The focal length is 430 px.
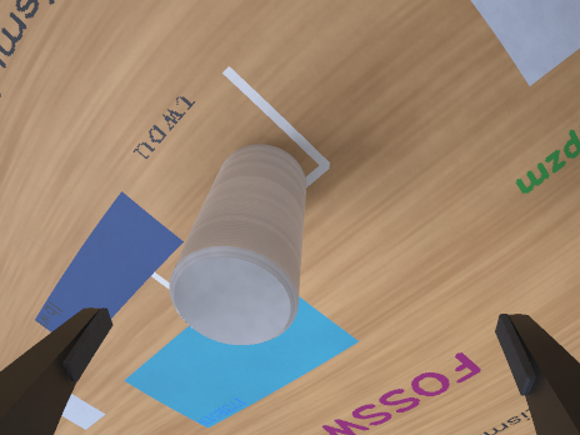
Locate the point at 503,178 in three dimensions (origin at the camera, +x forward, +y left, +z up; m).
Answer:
(0.095, -0.052, 0.010)

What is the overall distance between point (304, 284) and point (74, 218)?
2.64 inches

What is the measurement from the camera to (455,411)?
147 mm

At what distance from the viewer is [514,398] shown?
14.2 cm

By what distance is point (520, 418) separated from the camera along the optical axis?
15.0 cm

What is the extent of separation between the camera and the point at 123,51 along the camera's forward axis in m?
0.09

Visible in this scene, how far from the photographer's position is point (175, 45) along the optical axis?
0.09m

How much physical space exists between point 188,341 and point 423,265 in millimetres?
77

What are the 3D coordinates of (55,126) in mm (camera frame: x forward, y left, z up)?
(96, 59, 23)

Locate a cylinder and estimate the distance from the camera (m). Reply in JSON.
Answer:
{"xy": [245, 250], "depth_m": 0.061}

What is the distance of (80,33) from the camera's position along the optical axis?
0.08 m

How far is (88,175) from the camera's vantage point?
0.336ft

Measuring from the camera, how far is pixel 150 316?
0.13 meters
